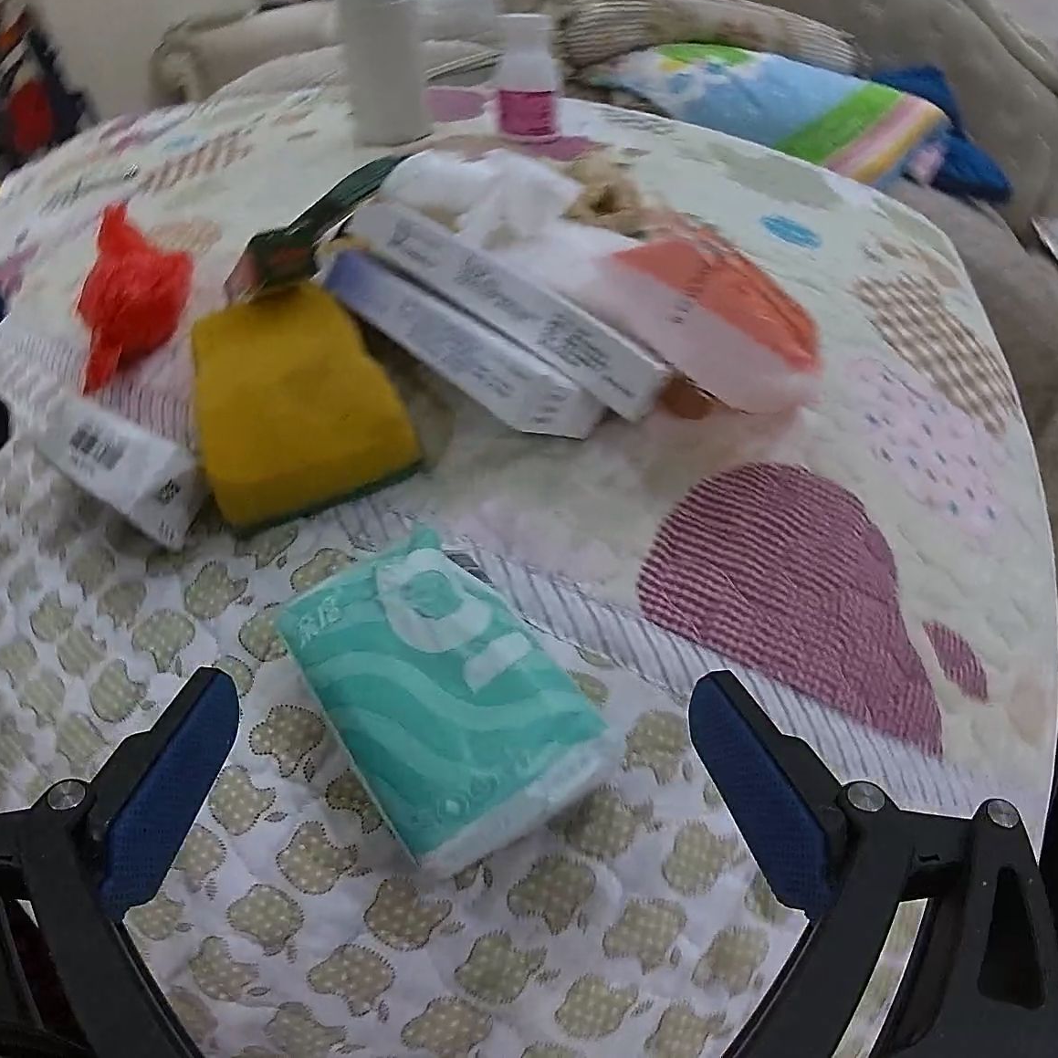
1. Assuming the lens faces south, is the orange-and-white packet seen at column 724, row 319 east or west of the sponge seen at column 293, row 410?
West
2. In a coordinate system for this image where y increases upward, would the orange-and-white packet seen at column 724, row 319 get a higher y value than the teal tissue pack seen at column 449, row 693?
Yes
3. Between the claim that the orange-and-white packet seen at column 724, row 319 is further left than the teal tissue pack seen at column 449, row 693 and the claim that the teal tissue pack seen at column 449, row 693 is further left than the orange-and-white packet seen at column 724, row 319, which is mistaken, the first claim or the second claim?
The first claim
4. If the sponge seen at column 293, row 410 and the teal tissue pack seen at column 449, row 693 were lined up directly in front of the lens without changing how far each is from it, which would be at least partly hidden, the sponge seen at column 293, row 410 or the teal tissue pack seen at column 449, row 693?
The sponge
